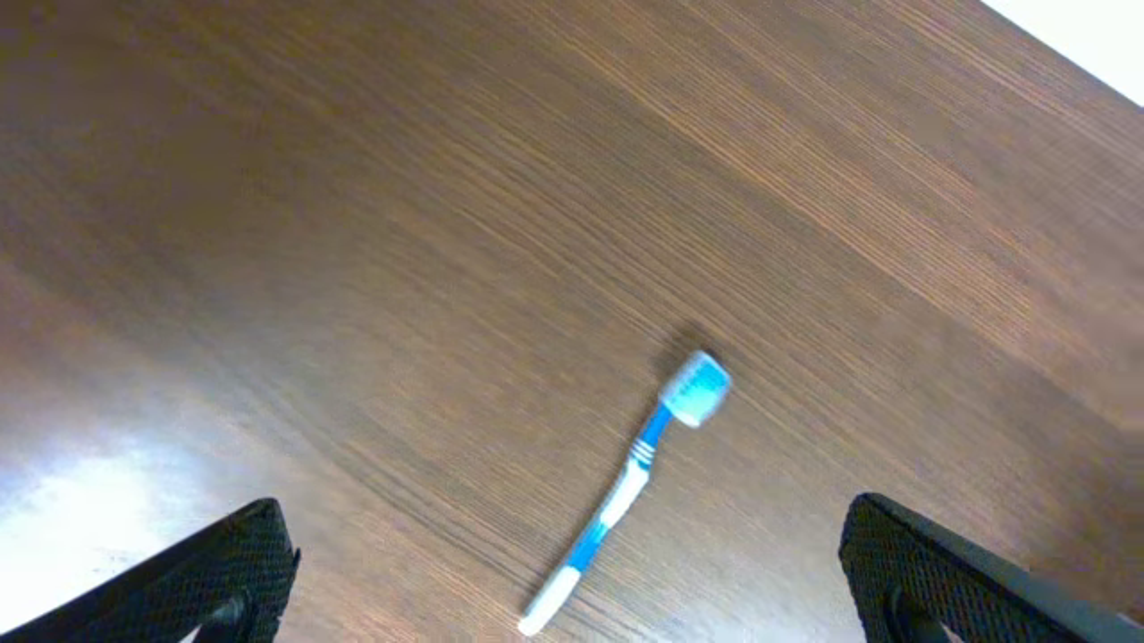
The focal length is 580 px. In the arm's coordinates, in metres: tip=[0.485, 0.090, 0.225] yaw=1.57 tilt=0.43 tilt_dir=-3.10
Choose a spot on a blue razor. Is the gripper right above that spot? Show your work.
Blue razor: pixel (698, 390)
Where the gripper would land: (579, 371)
Offset right in the image ~ 0.064 m
Offset up in the image ~ -0.008 m
Image right, in the arm's axes = (cos(yaw), sin(yaw)) = (cos(1.57), sin(1.57)) = (0.001, 1.000)
Image up, in the arm's axes = (-sin(yaw), cos(yaw)) = (-1.000, 0.001)
Move = offset right * image right + offset up * image up = 0.064 * (0.001, 1.000) + (-0.008) * (-1.000, 0.001) = (0.008, 0.064) m
New position = tip + move = (0.485, 0.090) + (0.008, 0.064) = (0.493, 0.154) m
Distance to move = sqrt(0.008**2 + 0.064**2) = 0.064 m
Lined up (within 0.02 m)? 0.064 >= 0.02, so no
